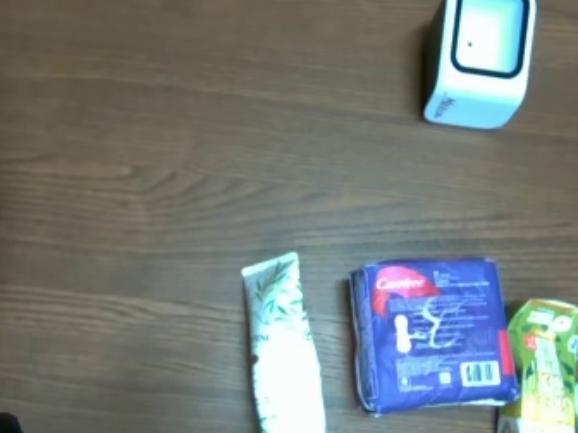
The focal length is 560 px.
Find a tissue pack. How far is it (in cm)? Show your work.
Pixel: (436, 359)
Opposite edges: (358, 339), (504, 327)
Size in the image = √((504 − 358)² + (339 − 327)²) = 146 px
True size ≈ 12.5 cm
Depth = focal length × true size / size in the image = 560 × 12.5 / 146 = 47.9 cm
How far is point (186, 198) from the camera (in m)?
0.52
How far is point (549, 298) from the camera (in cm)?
55.2
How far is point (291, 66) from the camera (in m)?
0.57
